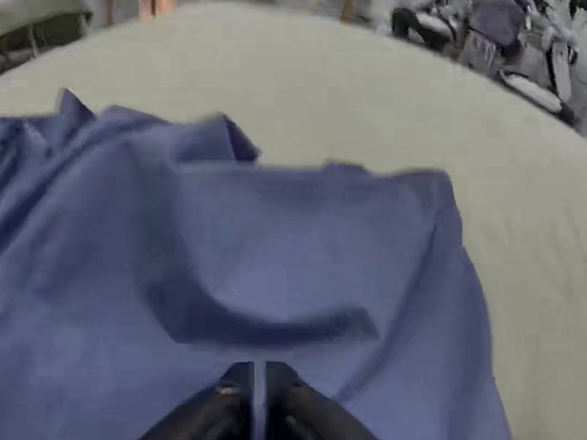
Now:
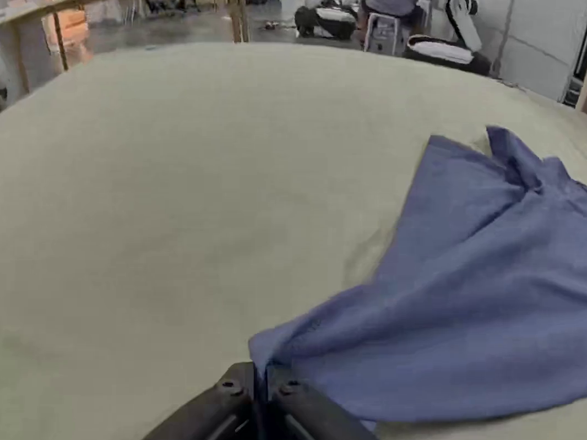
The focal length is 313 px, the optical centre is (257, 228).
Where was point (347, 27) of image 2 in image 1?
[440, 39]
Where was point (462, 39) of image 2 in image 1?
[555, 85]
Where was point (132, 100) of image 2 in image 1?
[276, 60]
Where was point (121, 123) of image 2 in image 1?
[275, 84]
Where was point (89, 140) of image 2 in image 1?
[237, 93]
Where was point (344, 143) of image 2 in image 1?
[516, 190]
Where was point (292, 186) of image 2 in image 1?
[492, 230]
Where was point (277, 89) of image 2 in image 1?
[434, 99]
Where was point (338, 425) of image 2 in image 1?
on the gripper
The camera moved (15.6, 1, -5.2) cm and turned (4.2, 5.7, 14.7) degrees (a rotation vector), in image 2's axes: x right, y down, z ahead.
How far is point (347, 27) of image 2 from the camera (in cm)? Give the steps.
Match in image 1: (440, 39)
Lens distortion: too large to triangulate
Depth by eye ≈ 296.3 cm
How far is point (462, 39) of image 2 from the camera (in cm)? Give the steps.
Match in image 1: (555, 85)
Lens distortion: too large to triangulate
Depth by eye ≈ 185.3 cm
